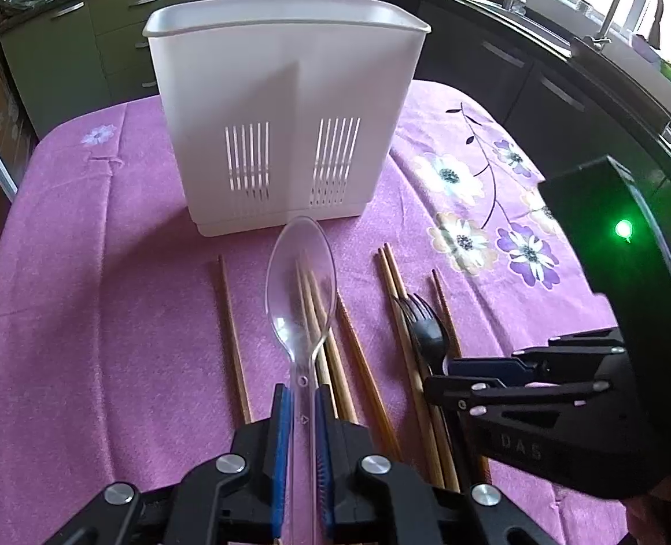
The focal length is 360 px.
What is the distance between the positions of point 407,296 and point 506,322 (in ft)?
0.278

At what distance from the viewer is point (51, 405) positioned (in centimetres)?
16.0

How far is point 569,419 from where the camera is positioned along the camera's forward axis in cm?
9.9

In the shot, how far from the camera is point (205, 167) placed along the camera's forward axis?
0.634ft

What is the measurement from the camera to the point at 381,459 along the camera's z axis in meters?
0.076

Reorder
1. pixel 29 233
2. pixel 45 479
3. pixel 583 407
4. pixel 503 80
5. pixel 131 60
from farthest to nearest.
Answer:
pixel 131 60, pixel 503 80, pixel 29 233, pixel 45 479, pixel 583 407

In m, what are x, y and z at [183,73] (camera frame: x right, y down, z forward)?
(-0.068, -0.096, 0.137)

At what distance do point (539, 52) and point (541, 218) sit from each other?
0.611 meters

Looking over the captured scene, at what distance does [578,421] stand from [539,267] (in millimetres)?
225

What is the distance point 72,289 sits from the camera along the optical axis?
207mm

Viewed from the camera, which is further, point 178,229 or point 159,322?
point 178,229

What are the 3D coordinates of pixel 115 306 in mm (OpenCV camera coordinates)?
(-148, 20, 207)

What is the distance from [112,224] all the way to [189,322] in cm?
11.8

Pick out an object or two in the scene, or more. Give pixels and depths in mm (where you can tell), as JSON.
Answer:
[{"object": "clear plastic spoon", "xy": [301, 277]}, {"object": "sink faucet", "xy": [613, 3]}, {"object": "white slotted utensil holder", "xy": [287, 104], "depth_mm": 173}]

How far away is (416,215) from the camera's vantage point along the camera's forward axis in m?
0.292

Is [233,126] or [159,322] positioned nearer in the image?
[233,126]

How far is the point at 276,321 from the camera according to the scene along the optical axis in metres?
0.137

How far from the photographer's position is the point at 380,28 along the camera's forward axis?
145mm
